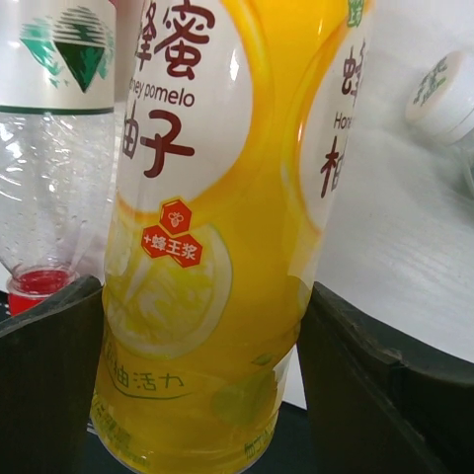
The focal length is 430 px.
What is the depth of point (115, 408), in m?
0.118
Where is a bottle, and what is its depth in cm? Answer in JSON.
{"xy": [246, 79], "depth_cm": 8.3}
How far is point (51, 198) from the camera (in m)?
0.166
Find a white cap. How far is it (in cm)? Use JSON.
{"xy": [455, 94], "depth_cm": 14.3}
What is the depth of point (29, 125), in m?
0.150
